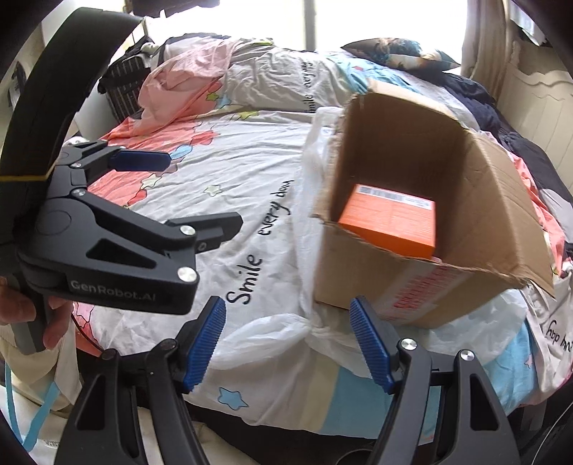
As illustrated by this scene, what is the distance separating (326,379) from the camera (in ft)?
0.65

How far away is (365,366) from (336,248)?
0.431 ft

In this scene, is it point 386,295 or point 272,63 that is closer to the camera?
point 386,295

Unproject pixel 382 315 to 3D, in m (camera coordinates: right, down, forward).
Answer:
(0.092, 0.068, 0.191)

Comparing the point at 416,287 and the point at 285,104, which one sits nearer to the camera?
the point at 416,287

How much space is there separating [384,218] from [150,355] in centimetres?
21.4

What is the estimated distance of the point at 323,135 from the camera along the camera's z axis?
1.095ft

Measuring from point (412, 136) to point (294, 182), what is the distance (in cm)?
20.4

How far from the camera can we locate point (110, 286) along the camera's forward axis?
0.06 metres

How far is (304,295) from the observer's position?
246 millimetres

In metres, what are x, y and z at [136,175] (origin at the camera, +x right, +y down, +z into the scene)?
(-0.359, -0.165, 0.419)

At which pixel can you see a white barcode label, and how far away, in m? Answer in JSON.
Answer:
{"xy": [394, 196], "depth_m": 0.219}

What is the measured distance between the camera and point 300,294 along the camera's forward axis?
25.0cm

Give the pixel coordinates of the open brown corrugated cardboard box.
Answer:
(476, 200)

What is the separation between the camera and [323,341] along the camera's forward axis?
200 millimetres

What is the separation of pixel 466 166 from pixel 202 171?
1.470ft

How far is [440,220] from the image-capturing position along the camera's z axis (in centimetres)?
26.9

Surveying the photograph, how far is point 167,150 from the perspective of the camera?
0.46 m

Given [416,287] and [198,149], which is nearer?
[416,287]
